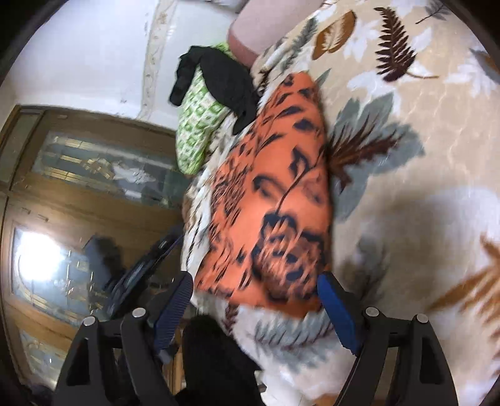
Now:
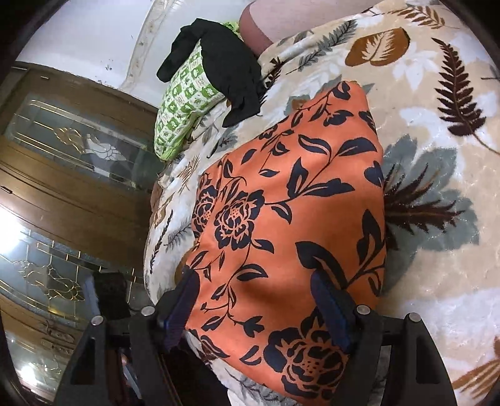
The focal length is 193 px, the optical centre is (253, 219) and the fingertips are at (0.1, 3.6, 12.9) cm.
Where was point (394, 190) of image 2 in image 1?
[346, 142]
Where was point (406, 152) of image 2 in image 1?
[353, 110]
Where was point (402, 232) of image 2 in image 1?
[355, 168]
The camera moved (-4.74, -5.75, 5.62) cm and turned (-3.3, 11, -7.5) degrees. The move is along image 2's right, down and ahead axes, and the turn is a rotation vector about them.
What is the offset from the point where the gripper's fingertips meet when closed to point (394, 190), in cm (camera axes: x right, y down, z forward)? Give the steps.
In image 1: (346, 142)
Lens distortion: too large to triangulate
Depth by eye ≈ 13.4 cm
Right of the camera ≈ 12.4 cm
Down from the camera ≈ -2.6 cm
From the fingertips = (right, down, depth) - fingertips = (12.4, -2.6, 13.4) - (0.1, 3.6, 12.9) = (12.3, -6.2, 0.5) cm
If I closed now, would that point be between the fingertips? no
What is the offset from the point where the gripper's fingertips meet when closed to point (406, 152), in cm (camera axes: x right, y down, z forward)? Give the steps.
In image 1: (353, 110)
Lens distortion: too large to triangulate
Depth by eye ≈ 12.8 cm
Right of the camera ≈ 14.3 cm
Down from the camera ≈ -6.3 cm
From the fingertips = (right, down, depth) - fingertips = (14.3, -6.3, 12.8) - (0.1, 3.6, 12.9) = (14.2, -9.9, -0.1) cm
If I closed now, would that point be between the fingertips? no
